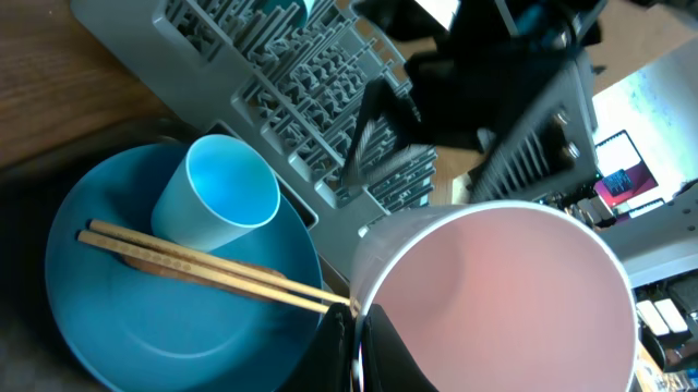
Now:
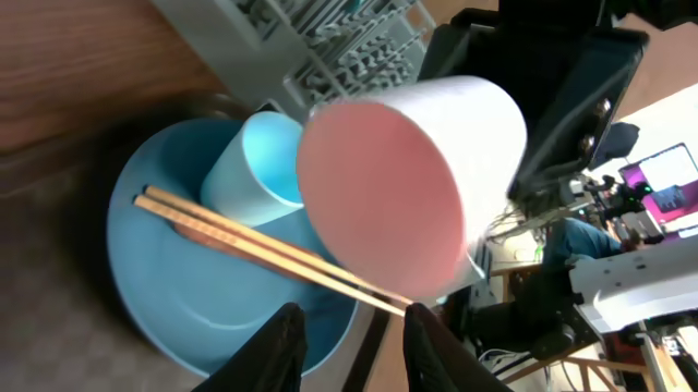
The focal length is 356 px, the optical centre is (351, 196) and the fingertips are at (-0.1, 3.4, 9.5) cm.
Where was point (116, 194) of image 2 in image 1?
[54, 231]
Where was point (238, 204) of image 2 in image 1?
[190, 230]
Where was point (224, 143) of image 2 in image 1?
[171, 169]
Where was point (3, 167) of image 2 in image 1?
out of view
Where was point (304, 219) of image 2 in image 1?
[263, 238]
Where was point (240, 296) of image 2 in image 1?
[200, 323]
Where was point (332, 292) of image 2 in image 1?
[296, 308]
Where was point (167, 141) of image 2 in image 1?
[110, 171]
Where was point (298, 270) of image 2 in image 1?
[259, 290]
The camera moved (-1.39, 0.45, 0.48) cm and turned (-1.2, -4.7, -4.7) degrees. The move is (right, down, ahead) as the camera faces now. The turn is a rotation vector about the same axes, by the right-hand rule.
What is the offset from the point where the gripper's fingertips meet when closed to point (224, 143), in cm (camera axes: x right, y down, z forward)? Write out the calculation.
In image 1: (171, 169)
Lens distortion: small
With the camera's turn undone = (171, 169) rotated by (1.2, 4.7, 4.7) degrees = (209, 150)
Disparity in x = 209 - 224 = -15 px
Pixels from centre = 209 - 351 = -142 px
Depth = (focal length × move right - pixels from centre × move ahead) / disparity = (356 × (-1.39) - (-142) × 0.48) / (-15) = (-494.84 - (-68.16)) / (-15) = -426.68 / (-15) = 28.4 cm
Right of the camera = (x - centre x) × depth / focal length = (224 - 351) × 28.4 / 356 = -10.1 cm
Down from the camera = (y - centre y) × depth / focal length = (143 - 196) × 28.4 / 356 = -4.2 cm
Offset = (right, down, depth) - fingertips = (-10.1, -4.2, 28.4) - (-0.1, 3.4, 9.5) = (-10.0, -7.6, 18.9) cm
Would closing now pinch that exact spot? no
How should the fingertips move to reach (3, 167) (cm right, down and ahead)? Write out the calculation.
In image 1: out of view, so can't triangulate
Depth ≈ 20.5 cm
Right of the camera ≈ -20.3 cm
Down from the camera ≈ -1.7 cm
Offset = (right, down, depth) - fingertips = (-20.3, -1.7, 20.5) - (-0.1, 3.4, 9.5) = (-20.2, -5.1, 11.0) cm
Would closing now pinch that exact spot? no
